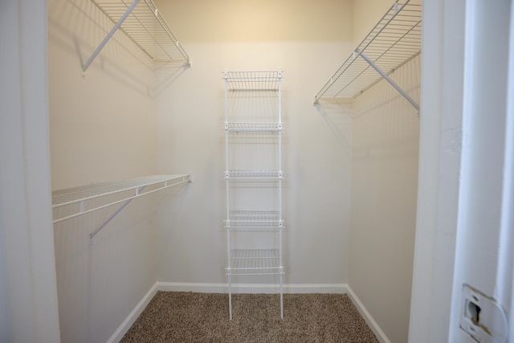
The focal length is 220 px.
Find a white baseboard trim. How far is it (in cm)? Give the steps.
Position in the image: (253, 287)
Endpoints: (158, 287), (346, 288)
Apparent size = sqrt((346 - 158)^2 + (288 - 287)^2) = 188 px
Physical size: about 162.7 cm
Distance from the camera = focal length * physical size / apparent size = 220 * 162.7 / 188 = 190.4 cm
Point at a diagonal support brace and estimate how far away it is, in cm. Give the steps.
Position in the image: (389, 79)
Endpoints: (356, 50), (418, 108)
Apparent size = sqrt((418 - 356)^2 + (108 - 50)^2) = 85 px
Physical size: about 46.6 cm
Distance from the camera = focal length * physical size / apparent size = 220 * 46.6 / 85 = 120.6 cm
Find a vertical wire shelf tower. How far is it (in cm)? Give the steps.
Position in the image: (254, 173)
Endpoints: (251, 72), (280, 316)
Apparent size = sqrt((280 - 251)^2 + (316 - 72)^2) = 246 px
Physical size: about 208.5 cm
Distance from the camera = focal length * physical size / apparent size = 220 * 208.5 / 246 = 186.5 cm
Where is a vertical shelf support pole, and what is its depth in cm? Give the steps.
Position in the image: (280, 210)
Endpoints: (280, 70), (280, 318)
Apparent size = 318 - 70 = 248 px
Physical size: about 192.7 cm
Distance from the camera = focal length * physical size / apparent size = 220 * 192.7 / 248 = 170.9 cm
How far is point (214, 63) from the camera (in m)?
1.849
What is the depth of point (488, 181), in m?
0.542
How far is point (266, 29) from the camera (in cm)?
182.2
